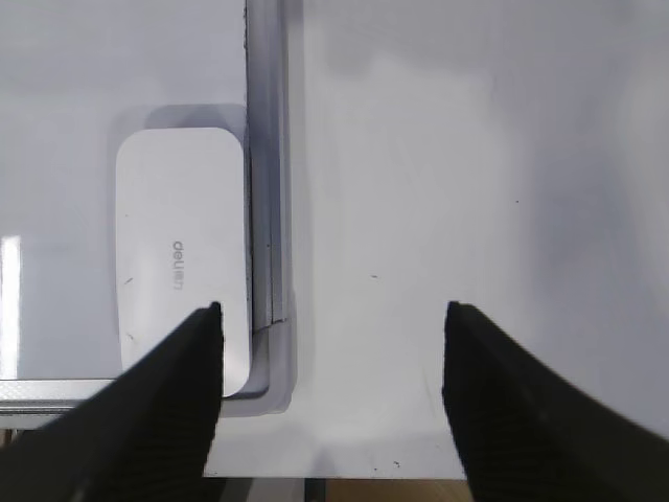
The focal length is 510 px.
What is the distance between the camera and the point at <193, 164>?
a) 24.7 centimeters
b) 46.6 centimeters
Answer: a) 24.7 centimeters
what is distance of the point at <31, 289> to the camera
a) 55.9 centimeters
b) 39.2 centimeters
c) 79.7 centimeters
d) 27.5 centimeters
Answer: d) 27.5 centimeters
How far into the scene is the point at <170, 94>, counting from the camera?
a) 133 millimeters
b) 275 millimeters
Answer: b) 275 millimeters
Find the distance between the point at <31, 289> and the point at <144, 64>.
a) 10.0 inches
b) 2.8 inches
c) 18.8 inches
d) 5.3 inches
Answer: d) 5.3 inches
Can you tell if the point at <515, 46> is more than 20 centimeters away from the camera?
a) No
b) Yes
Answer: b) Yes
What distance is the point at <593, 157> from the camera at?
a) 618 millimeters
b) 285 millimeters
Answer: b) 285 millimeters
